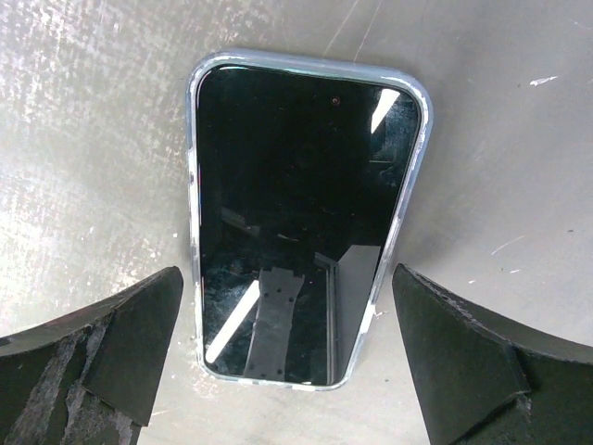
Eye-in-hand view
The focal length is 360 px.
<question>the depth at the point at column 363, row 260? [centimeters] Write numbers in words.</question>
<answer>Fifteen centimetres</answer>
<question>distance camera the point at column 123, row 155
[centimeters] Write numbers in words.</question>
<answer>Thirteen centimetres</answer>
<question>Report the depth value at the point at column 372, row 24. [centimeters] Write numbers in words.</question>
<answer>Eleven centimetres</answer>
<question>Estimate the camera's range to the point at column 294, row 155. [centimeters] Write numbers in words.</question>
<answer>Twelve centimetres</answer>
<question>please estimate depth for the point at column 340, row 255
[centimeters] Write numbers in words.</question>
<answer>Fourteen centimetres</answer>
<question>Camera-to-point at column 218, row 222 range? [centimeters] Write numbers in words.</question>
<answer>Fourteen centimetres</answer>
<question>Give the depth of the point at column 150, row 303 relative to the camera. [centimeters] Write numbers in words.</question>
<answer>Twelve centimetres</answer>
